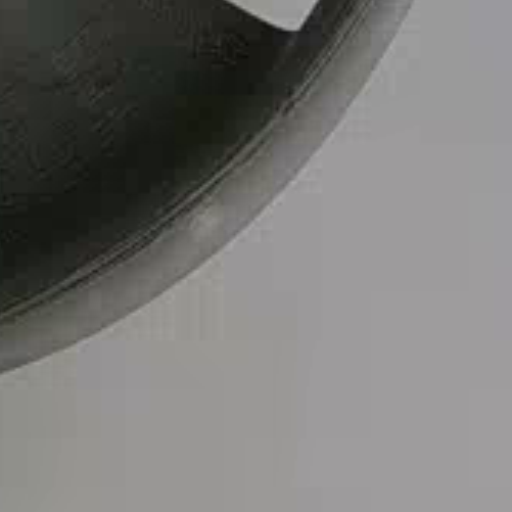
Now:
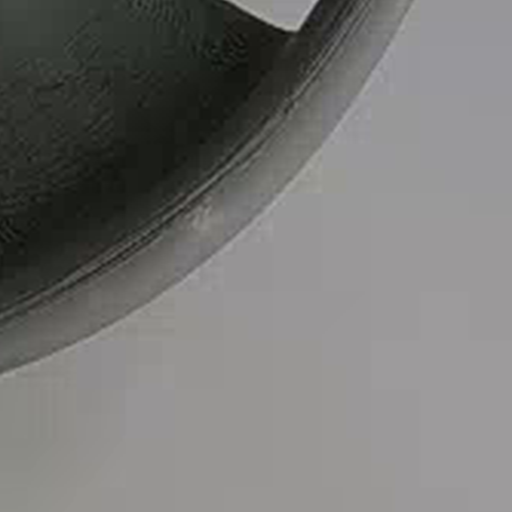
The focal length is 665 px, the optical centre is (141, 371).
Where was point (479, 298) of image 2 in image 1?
[359, 333]
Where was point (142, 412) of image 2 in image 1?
[85, 423]
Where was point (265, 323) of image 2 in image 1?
[187, 350]
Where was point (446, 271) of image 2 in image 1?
[332, 310]
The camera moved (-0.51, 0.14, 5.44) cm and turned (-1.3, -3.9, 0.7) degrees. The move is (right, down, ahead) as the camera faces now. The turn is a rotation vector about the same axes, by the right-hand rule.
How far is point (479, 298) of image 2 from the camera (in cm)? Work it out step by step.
Match in image 1: (359, 333)
Lens distortion: small
Without the rotation = (359, 333) rotated by (1.3, 3.9, -0.7) degrees = (410, 314)
Parallax in x = 410 - 479 = -69 px
Pixels from centre = 410 - 141 = 269 px
Depth = (focal length · move right - pixels from centre · move ahead) / parallax = (665 · (-0.51) - 269 · 5.44) / (-69) = (-339.15 - 1463.36) / (-69) = -1802.51 / (-69) = 26.1 cm
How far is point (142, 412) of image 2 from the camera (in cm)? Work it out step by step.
Match in image 1: (85, 423)
Lens distortion: small
Without the rotation = (85, 423) rotated by (1.3, 3.9, -0.7) degrees = (131, 408)
Parallax in x = 131 - 142 = -11 px
Pixels from centre = 131 - 141 = -10 px
Depth = (focal length · move right - pixels from centre · move ahead) / parallax = (665 · (-0.51) - (-10) · 5.44) / (-11) = (-339.15 - (-54.4)) / (-11) = -284.75 / (-11) = 25.9 cm
